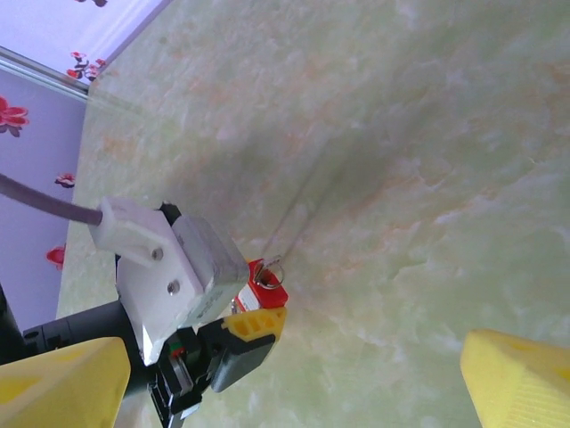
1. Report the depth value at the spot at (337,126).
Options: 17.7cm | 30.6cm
30.6cm
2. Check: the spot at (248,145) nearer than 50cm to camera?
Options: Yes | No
Yes
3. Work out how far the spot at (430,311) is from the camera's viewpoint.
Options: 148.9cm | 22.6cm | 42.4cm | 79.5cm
22.6cm
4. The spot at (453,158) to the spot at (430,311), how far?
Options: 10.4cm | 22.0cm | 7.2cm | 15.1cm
10.4cm
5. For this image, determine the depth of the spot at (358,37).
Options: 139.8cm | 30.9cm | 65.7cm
30.9cm
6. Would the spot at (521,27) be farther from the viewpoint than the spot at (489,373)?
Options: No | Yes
Yes
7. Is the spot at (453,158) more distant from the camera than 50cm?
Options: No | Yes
No
